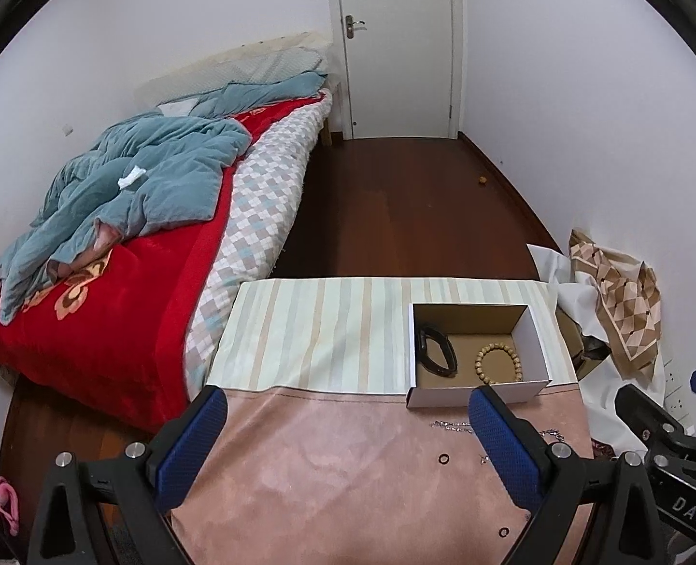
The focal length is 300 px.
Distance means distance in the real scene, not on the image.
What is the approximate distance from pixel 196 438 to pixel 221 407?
0.074ft

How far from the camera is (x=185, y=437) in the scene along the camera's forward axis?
0.07 metres

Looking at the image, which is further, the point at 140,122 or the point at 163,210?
the point at 140,122

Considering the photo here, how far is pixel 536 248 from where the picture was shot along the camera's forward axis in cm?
92.3

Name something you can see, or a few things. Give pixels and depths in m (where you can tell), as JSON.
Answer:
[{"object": "open cardboard box", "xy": [445, 396], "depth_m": 0.314}, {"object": "wooden bead bracelet", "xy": [499, 360]}, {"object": "red cover", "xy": [103, 287], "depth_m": 0.477}, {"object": "striped cloth", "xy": [315, 331], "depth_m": 0.448}, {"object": "black band", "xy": [436, 352]}]

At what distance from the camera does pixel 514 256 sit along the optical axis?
117.4cm

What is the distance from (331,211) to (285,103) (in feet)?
2.23

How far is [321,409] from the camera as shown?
0.36m

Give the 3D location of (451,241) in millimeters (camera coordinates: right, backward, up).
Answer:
(462, -1265, 190)

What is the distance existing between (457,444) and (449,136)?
2441mm

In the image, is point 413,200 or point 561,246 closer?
point 561,246

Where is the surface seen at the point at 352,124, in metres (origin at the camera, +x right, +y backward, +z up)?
(0.040, -2.120, 1.263)

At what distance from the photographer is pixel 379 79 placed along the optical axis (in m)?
1.83

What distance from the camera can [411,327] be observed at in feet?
1.17

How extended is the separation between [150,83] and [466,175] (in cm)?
249.4

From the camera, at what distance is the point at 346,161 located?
1.89 metres

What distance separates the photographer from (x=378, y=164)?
1.83 m

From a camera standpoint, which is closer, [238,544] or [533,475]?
[533,475]
